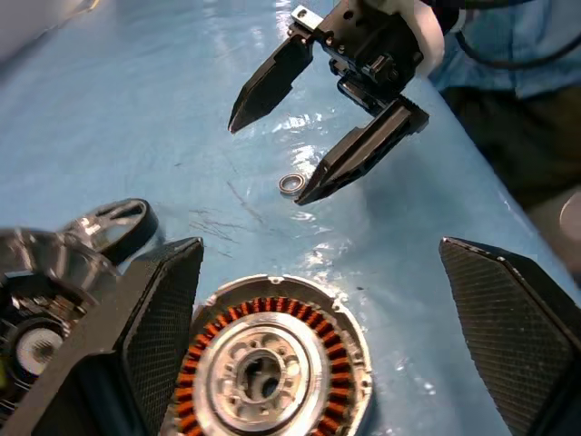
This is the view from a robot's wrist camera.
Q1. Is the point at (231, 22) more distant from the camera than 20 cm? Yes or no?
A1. Yes.

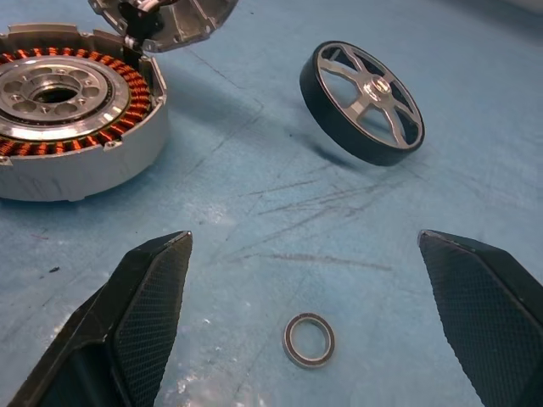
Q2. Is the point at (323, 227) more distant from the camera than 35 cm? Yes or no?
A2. No.

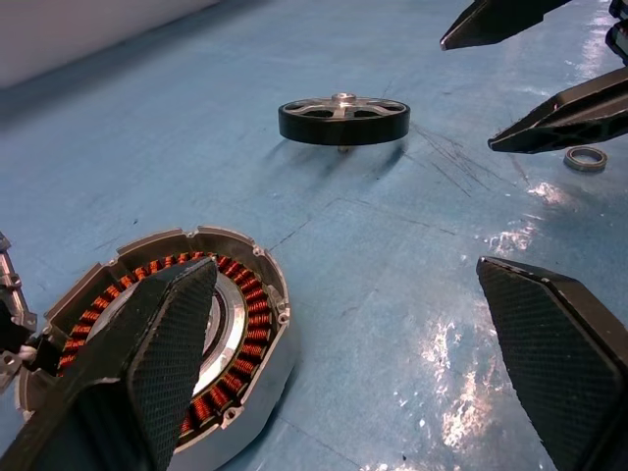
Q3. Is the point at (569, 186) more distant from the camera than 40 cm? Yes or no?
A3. No.

